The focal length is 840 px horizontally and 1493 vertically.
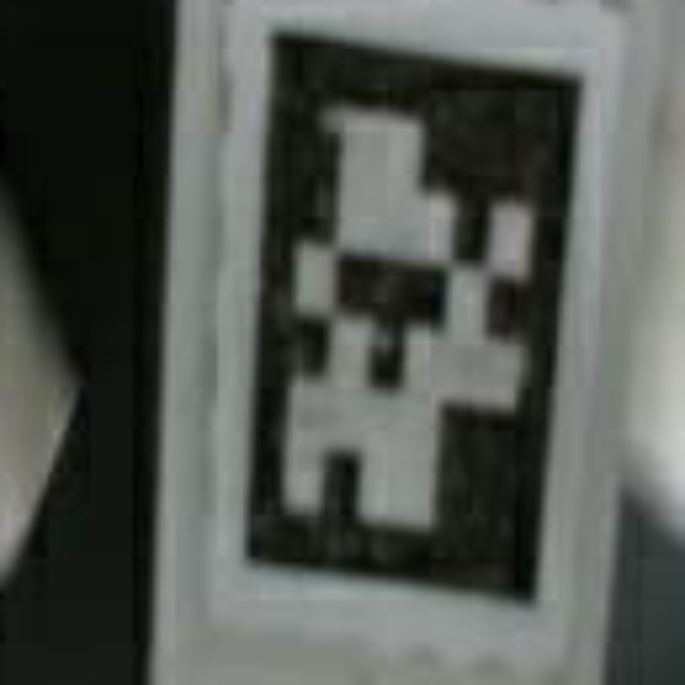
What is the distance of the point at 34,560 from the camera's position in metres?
0.13

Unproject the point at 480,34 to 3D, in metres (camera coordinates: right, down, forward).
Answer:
(0.009, -0.012, 0.058)

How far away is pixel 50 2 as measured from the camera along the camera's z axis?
0.12 metres

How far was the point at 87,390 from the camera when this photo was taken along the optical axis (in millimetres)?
128

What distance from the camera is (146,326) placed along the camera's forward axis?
12.8 centimetres

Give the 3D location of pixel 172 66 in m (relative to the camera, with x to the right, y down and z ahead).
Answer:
(-0.025, -0.023, 0.124)

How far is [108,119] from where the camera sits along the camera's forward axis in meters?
0.12

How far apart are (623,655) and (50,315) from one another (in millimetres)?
98

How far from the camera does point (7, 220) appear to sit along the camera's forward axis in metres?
0.12

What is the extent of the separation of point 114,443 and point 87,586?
0.01 meters

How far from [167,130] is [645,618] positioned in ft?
0.29

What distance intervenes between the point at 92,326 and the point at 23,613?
0.095 feet

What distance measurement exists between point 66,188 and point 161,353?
0.02 meters

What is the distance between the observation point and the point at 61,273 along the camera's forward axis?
12.5 cm

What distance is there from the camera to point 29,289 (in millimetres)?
125

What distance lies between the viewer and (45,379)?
12.5 cm

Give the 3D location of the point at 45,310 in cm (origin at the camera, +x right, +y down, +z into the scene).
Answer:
(-4.6, -0.3, 12.6)
